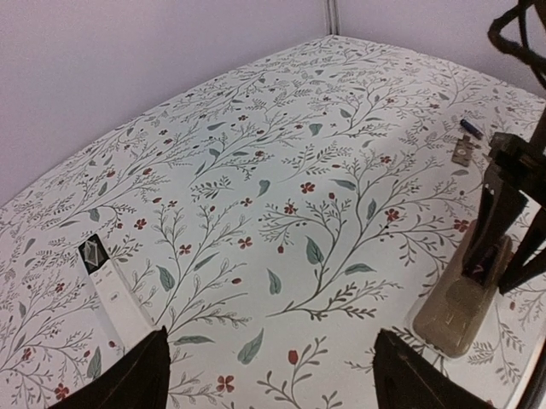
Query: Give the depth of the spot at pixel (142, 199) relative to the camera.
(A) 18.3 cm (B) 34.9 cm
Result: B
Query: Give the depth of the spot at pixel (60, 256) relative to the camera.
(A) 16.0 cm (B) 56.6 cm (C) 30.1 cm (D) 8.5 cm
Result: C
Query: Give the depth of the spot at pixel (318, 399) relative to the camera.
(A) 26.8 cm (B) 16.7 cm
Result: B
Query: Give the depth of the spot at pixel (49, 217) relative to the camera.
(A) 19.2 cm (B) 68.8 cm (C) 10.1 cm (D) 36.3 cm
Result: D
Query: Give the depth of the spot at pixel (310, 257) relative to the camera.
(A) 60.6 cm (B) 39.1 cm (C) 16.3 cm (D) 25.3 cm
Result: D
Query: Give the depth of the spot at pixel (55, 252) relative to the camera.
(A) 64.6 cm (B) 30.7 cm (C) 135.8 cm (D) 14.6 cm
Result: B
